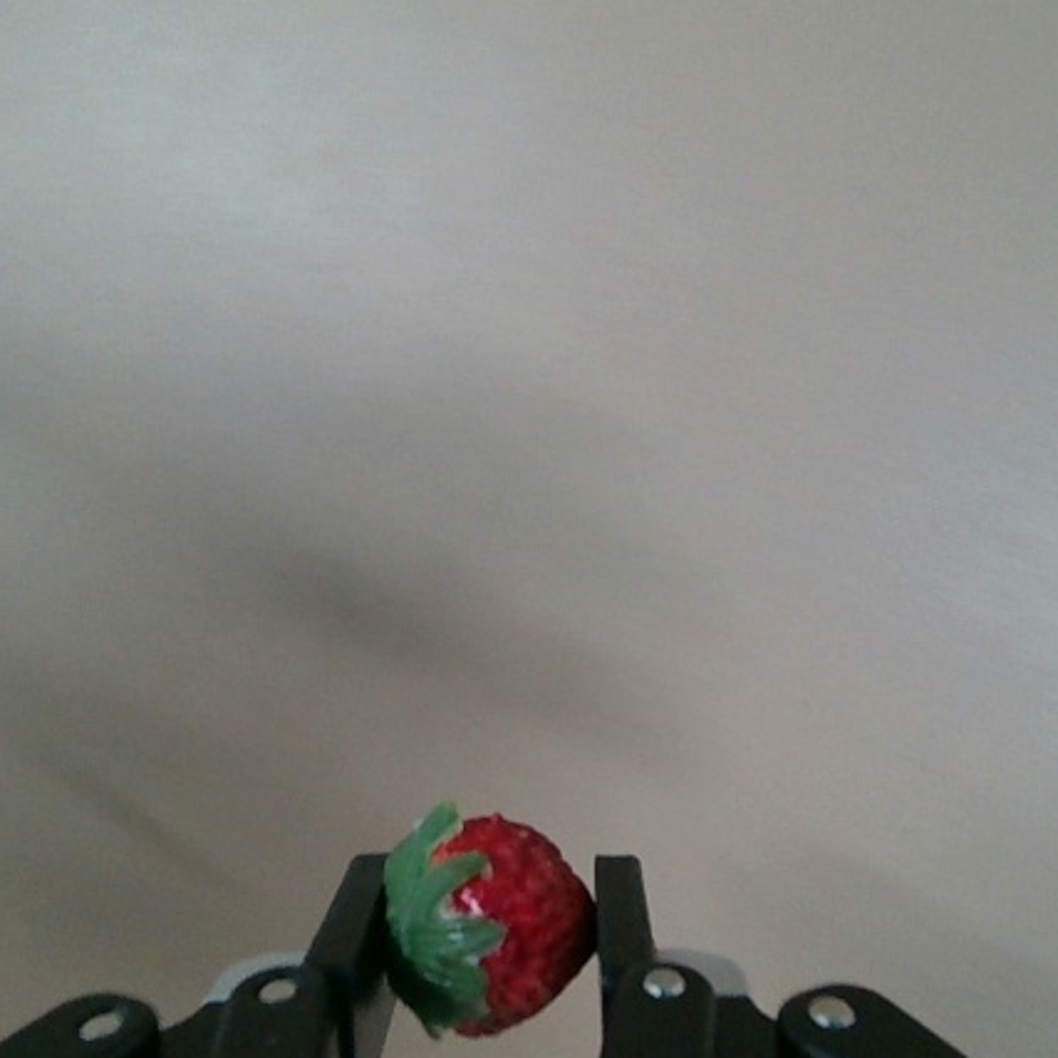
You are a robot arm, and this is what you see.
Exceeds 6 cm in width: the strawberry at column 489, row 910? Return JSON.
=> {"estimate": false}
